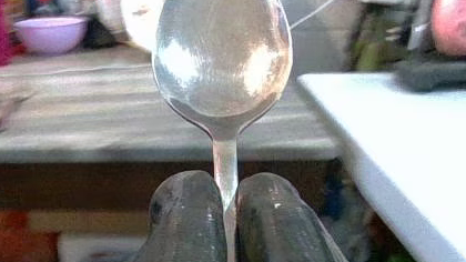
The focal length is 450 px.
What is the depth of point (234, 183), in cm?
11.6
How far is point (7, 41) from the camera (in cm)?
80.9
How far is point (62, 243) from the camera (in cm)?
100.4
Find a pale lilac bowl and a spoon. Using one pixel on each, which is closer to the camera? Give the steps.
Pale lilac bowl: pixel (47, 33), depth ≈ 85.1 cm
Spoon: pixel (222, 56), depth ≈ 12.1 cm
Comparison: 12.1 < 85.1
Closer: spoon
